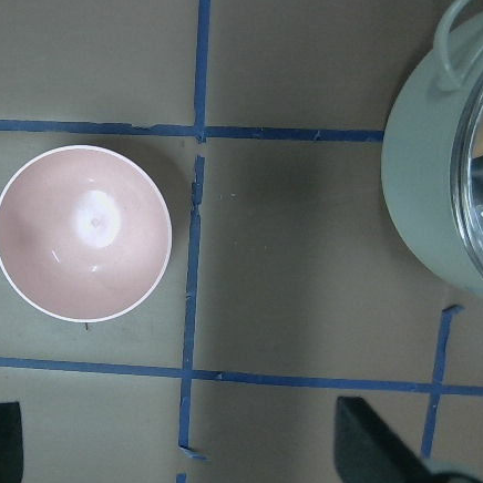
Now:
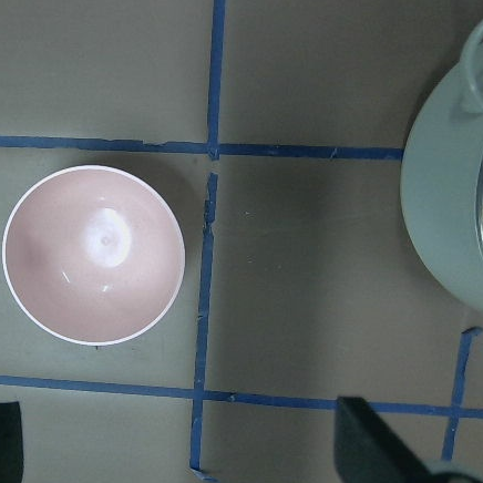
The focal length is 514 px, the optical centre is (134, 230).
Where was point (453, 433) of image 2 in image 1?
[435, 410]
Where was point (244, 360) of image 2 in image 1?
[231, 339]
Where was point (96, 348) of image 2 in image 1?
[87, 328]
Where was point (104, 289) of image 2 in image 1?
[94, 269]
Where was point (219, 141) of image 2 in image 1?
[206, 124]
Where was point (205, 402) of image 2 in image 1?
[193, 381]
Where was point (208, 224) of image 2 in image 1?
[196, 206]
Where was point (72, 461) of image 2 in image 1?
[63, 441]
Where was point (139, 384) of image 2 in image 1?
[128, 364]
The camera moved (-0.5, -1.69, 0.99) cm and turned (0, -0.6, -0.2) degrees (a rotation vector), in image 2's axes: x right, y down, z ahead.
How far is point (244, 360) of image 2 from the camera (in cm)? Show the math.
Match in image 1: (231, 339)
Lens distortion: small
Corrected for the turn = (231, 339) rotated by (0, 0.6, 0.2) degrees = (236, 340)
Disparity in y = 340 − 360 = -20 px
Pixels from centre = 340 − 230 = 110 px
Depth = (focal length × move down − pixels from centre × move ahead) ÷ disparity = (514 × (-1.69) − 110 × 0.99) ÷ (-20) = (-868.66 − 108.9) ÷ (-20) = -977.56 ÷ (-20) = 48.9 cm
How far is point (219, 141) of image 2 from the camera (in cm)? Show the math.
Match in image 1: (206, 124)
Lens distortion: small
Corrected for the turn = (206, 124) rotated by (0, 0.6, 0.2) degrees = (212, 124)
Disparity in y = 124 − 141 = -17 px
Pixels from centre = 124 − 230 = -106 px
Depth = (focal length × move down − pixels from centre × move ahead) ÷ disparity = (514 × (-1.69) − (-106) × 0.99) ÷ (-17) = (-868.66 − (-104.94)) ÷ (-17) = -763.72 ÷ (-17) = 44.9 cm
